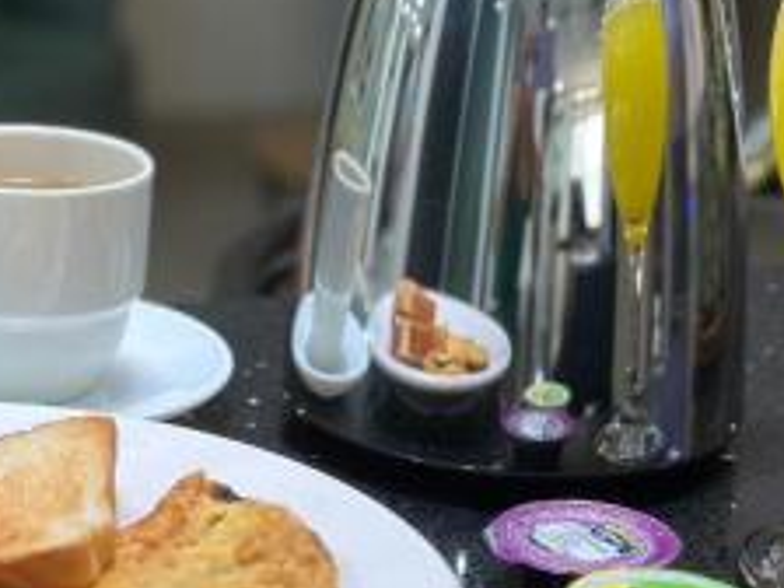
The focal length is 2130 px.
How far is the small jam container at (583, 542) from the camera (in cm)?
72.9
